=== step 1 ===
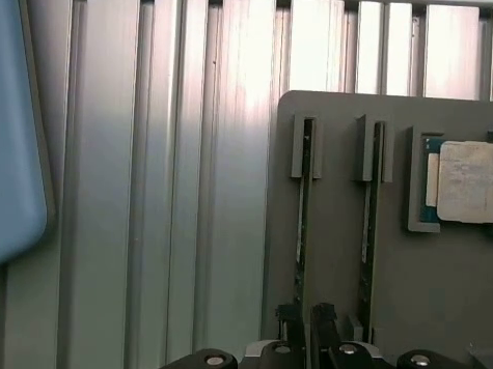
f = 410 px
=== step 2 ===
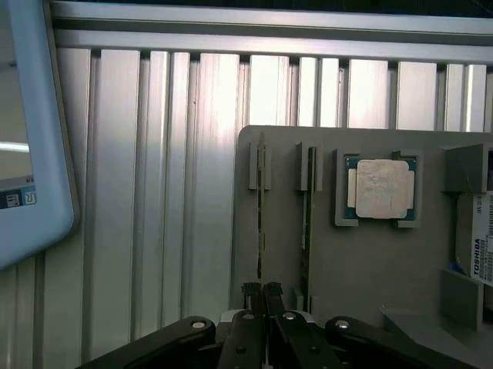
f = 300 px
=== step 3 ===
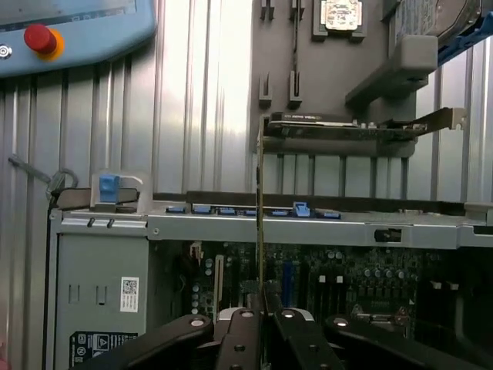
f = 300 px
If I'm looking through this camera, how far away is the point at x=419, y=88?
35.2cm.

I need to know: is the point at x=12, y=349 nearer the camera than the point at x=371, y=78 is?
No.

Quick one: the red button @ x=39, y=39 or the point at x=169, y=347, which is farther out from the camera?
The red button @ x=39, y=39.

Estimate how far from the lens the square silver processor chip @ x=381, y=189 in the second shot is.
22.2cm.

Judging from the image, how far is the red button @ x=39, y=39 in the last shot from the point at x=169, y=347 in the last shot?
37.3cm.

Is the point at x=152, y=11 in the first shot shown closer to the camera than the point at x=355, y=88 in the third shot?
Yes.

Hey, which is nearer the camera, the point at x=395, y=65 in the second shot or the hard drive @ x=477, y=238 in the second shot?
The hard drive @ x=477, y=238 in the second shot.

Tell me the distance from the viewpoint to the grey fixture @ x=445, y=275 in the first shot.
22.2cm.

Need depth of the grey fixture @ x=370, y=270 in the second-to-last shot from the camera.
23.5cm.

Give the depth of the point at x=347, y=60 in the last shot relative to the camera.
37.6cm.

